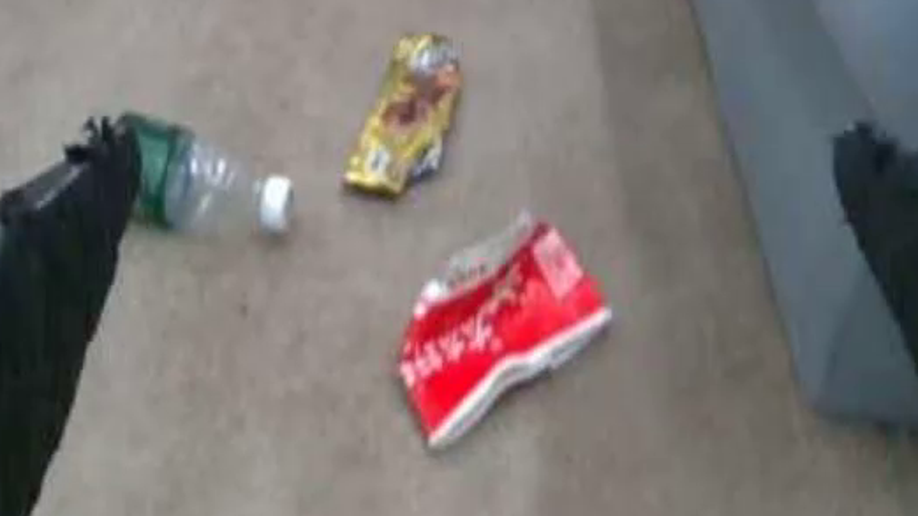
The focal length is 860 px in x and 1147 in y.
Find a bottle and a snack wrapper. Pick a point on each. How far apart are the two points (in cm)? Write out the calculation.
Bottle: at (194, 187), depth ≈ 70.1 cm
Snack wrapper: at (511, 310), depth ≈ 63.6 cm
Difference in the image plane ≈ 26.1 cm
Depth difference = 70.1 − 63.6 = 6.5 cm
Distance = √(difference in the image plane² + depth difference²) = √(26.1² + 6.5²) = 26.9 cm
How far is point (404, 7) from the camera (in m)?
0.951
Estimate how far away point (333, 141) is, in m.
0.793
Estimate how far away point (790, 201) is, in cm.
65.0
